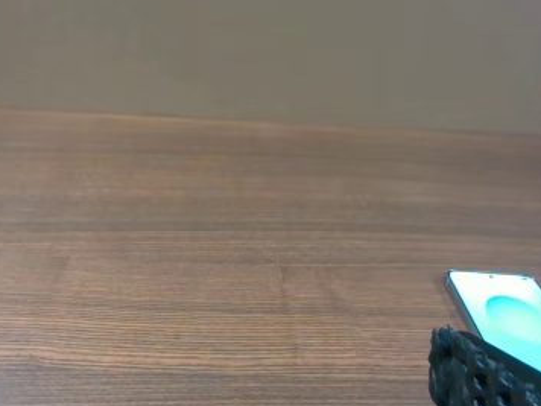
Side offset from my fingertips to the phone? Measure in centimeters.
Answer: It comes to 21.5 centimeters right.
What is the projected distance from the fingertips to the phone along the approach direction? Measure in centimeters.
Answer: Still 19.4 centimeters.
